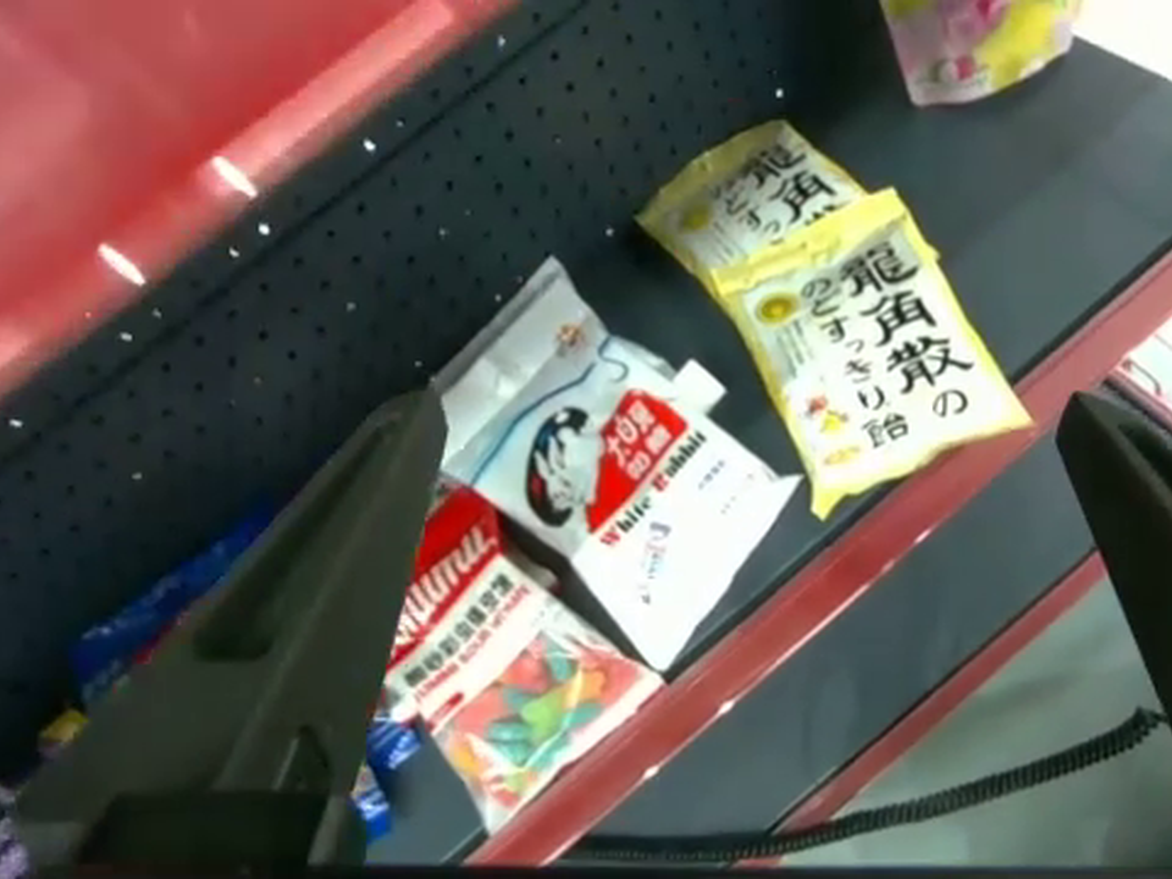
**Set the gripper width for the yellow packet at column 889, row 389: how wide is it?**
approximately 12.3 centimetres

